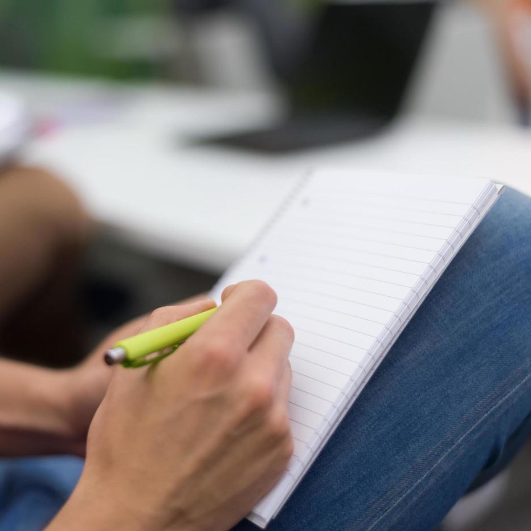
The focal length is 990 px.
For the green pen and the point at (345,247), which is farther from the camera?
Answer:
the point at (345,247)
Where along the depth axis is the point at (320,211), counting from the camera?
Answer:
57.0 cm
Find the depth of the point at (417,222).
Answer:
51.5 cm
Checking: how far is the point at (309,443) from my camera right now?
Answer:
46.7 cm
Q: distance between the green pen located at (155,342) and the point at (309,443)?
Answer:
8.9 cm
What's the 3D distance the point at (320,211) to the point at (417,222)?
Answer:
7.1 cm
